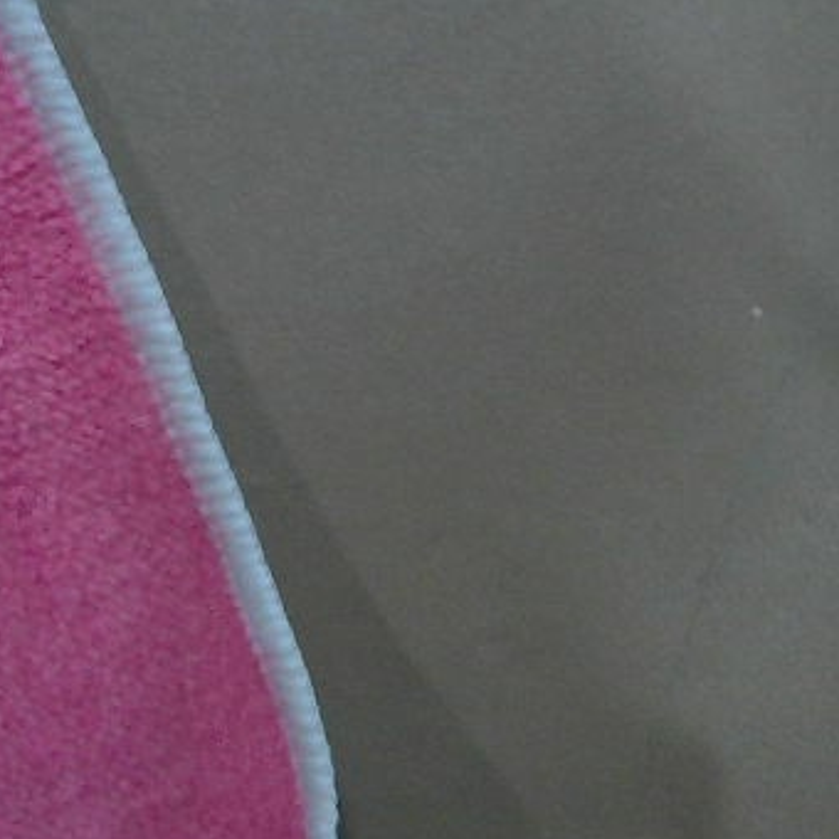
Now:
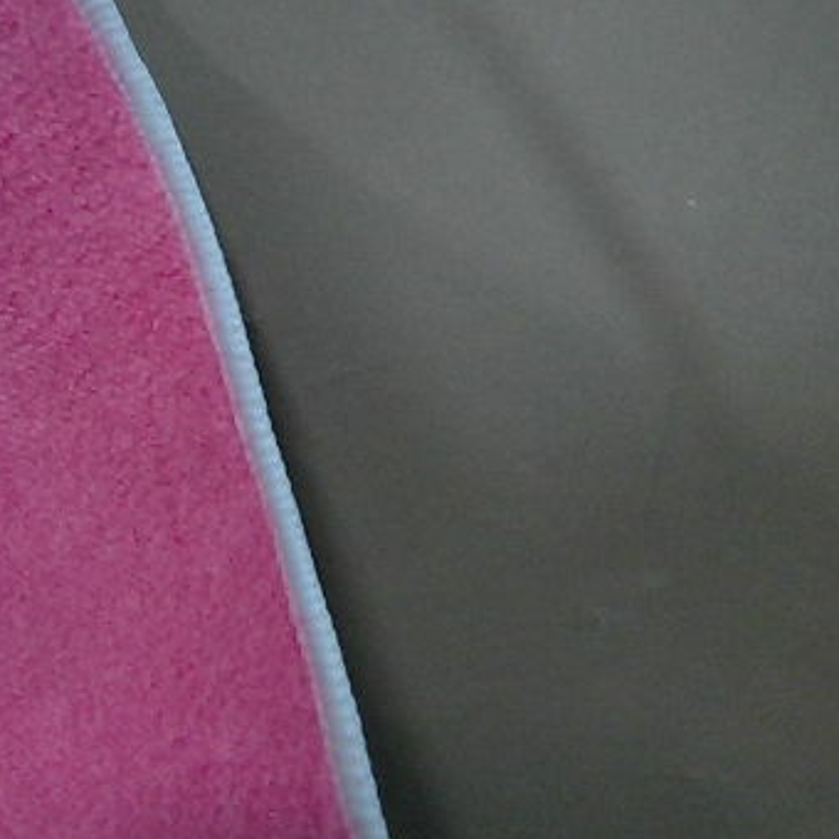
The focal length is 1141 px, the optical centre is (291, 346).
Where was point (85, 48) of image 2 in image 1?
out of view
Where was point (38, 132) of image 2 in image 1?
out of view
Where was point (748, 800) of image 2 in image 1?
out of view
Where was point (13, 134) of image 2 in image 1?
out of view
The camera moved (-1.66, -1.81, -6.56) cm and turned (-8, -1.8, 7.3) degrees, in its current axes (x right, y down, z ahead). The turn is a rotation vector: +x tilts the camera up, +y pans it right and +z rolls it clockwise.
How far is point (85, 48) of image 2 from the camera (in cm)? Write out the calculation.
In image 1: out of view, so can't triangulate
Estimated depth ≈ 20.6 cm
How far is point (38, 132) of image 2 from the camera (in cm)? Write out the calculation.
In image 1: out of view, so can't triangulate
Estimated depth ≈ 20.9 cm
